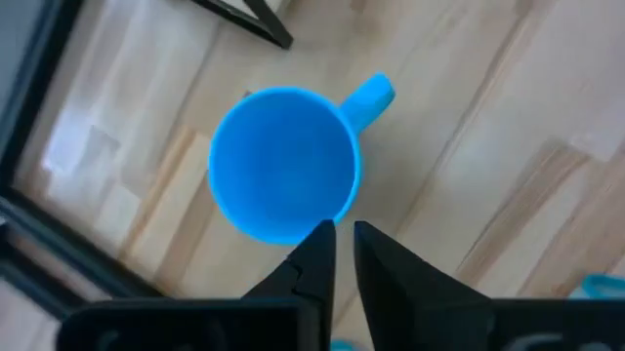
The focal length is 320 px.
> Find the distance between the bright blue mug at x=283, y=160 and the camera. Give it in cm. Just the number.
21.1
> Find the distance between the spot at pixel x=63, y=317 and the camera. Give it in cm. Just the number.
29.6
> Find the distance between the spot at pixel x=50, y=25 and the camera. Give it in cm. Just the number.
29.2
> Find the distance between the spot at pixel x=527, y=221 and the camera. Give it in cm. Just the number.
25.0
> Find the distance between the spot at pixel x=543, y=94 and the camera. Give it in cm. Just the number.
24.5
